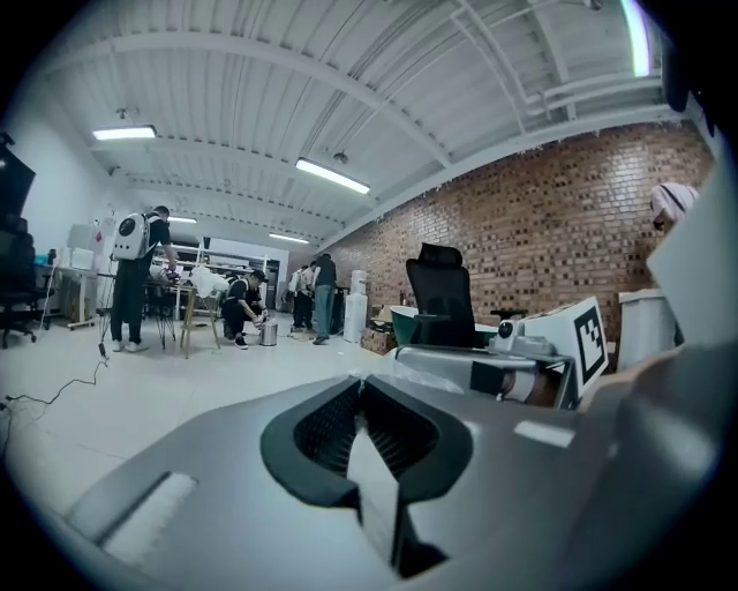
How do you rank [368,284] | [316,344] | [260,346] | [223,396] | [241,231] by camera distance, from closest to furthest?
[223,396]
[260,346]
[316,344]
[368,284]
[241,231]

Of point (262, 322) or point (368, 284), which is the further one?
point (368, 284)

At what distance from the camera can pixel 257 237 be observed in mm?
4979

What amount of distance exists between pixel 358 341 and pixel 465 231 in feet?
7.758

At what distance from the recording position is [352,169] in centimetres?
259.9

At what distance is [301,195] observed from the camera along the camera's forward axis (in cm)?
339.8

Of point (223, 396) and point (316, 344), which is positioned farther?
point (316, 344)

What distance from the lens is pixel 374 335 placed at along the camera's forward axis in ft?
8.061

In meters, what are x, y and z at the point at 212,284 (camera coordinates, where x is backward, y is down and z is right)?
(-1.388, -0.083, -1.472)

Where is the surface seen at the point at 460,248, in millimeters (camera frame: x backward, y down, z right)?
(-1928, -540, 1183)

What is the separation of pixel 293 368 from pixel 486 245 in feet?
7.888

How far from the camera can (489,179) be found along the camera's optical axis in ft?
5.251

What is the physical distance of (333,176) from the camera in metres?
2.238

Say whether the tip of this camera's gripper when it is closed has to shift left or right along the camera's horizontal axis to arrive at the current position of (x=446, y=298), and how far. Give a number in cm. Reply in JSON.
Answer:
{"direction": "right", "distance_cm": 53.8}

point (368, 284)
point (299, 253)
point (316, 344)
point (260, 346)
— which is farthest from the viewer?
point (299, 253)

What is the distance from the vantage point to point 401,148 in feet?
6.800

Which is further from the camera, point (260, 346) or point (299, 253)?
point (299, 253)

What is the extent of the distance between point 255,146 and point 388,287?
10.394ft

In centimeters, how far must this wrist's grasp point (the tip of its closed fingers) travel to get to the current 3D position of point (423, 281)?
106.7

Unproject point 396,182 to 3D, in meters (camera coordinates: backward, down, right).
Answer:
(-2.872, -2.033, 0.600)

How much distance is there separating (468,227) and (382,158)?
171.1 cm

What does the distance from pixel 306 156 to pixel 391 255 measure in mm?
2179

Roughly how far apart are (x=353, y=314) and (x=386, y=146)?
2709 millimetres

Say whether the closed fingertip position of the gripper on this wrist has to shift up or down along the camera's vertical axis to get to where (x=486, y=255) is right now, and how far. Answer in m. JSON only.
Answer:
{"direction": "up", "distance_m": 0.466}

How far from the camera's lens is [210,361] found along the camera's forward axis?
128.3 cm

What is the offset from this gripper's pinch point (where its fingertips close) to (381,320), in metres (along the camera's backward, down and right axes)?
(-2.295, 0.330, 0.236)

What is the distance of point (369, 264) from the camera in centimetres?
340.7
